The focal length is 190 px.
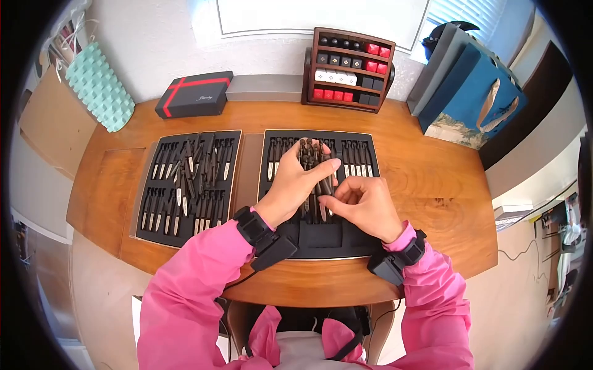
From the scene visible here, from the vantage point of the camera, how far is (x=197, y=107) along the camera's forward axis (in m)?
0.371

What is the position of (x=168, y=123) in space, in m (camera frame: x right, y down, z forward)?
(-0.353, -0.150, 0.398)

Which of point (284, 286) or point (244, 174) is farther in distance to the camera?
point (244, 174)

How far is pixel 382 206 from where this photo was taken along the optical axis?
0.799 ft

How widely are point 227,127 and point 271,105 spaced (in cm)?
11.7

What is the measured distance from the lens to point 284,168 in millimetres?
260

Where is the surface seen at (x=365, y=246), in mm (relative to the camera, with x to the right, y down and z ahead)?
(107, 112, 294)

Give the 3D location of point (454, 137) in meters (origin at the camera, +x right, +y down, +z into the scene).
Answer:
(0.429, -0.121, 0.397)

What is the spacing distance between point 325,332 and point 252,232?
34.2 cm

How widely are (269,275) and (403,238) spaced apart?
0.213 metres

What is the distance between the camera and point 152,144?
36.5 centimetres

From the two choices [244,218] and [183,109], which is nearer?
[244,218]

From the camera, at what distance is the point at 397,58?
1.128 feet

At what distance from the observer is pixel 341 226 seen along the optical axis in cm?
30.7

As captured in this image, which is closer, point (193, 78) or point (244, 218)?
point (244, 218)

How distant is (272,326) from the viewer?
339mm

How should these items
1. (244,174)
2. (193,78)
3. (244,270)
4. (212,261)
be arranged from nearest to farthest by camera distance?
(212,261) → (244,270) → (244,174) → (193,78)

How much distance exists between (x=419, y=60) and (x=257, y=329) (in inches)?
31.62

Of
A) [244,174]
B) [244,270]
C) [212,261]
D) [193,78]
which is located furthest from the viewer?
[193,78]

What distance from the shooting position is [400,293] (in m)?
0.274

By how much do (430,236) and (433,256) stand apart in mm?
98

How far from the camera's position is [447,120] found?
0.346 metres

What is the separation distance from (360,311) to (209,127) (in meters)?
0.688
